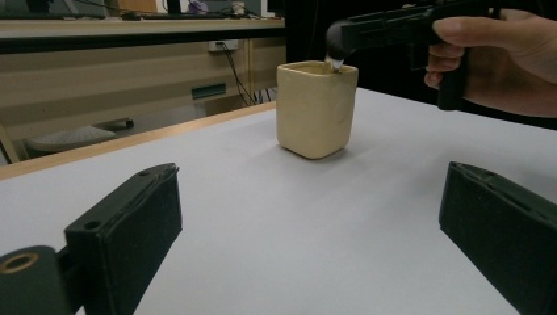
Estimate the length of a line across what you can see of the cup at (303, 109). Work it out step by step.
Real size ~ 9.8 cm
Edge pixels: (276, 108), (352, 111)
Size in the image = sqrt((352 - 276)**2 + (111 - 108)**2) = 76 px
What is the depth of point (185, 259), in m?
0.22
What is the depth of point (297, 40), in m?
1.43
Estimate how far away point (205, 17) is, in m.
1.56
